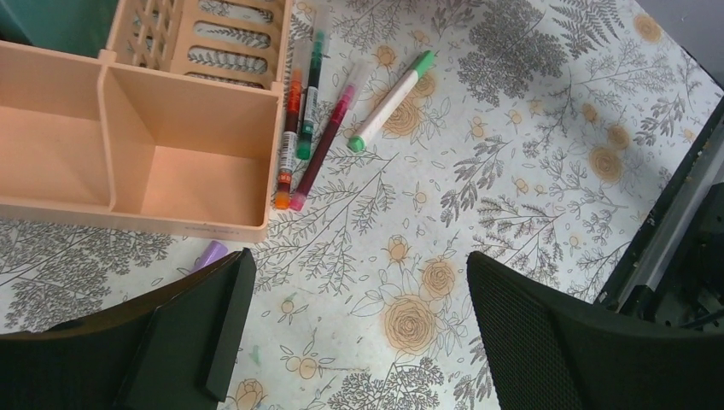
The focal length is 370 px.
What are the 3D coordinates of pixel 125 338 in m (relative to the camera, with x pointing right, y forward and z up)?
(-0.045, 0.069, -0.025)

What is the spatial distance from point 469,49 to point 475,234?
0.601 feet

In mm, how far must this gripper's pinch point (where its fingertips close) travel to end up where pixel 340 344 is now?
125

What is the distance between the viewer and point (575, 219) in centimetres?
33.2

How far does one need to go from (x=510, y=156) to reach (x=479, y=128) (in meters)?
0.038

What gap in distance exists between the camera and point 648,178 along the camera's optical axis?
0.371 m

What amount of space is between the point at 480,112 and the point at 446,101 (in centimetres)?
3.5

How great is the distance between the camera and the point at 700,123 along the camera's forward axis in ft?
1.368

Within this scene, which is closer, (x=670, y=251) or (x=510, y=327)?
(x=510, y=327)

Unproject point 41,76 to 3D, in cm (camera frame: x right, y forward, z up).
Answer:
(-16.0, 18.0, 6.6)

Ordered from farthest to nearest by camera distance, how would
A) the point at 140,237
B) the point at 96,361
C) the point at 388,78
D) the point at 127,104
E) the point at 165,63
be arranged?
1. the point at 388,78
2. the point at 165,63
3. the point at 140,237
4. the point at 127,104
5. the point at 96,361

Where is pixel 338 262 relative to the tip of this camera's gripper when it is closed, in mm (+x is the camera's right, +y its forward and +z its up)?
(-16, 115, -20)

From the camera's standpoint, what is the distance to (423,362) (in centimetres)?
26.1

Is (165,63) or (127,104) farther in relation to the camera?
(165,63)

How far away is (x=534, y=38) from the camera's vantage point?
38.3 cm

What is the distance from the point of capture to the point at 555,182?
1.106ft

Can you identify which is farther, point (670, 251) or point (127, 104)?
point (670, 251)

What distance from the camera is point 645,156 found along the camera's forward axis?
1.242ft

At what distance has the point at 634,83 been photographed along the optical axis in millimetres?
406

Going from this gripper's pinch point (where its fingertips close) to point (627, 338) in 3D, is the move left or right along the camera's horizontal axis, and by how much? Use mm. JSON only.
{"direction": "right", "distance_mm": 45}

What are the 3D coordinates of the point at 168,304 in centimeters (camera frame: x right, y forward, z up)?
(-4.7, 8.8, -2.3)

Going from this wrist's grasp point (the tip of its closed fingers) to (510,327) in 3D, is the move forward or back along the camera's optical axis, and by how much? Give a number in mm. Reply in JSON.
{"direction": "back", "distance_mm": 45}

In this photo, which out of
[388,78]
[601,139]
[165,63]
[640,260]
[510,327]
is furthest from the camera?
[601,139]

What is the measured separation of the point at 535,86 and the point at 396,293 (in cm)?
25.4

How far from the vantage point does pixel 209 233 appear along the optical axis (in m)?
0.228

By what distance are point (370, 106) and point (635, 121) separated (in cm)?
29.7

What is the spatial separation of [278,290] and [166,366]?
16.7 cm
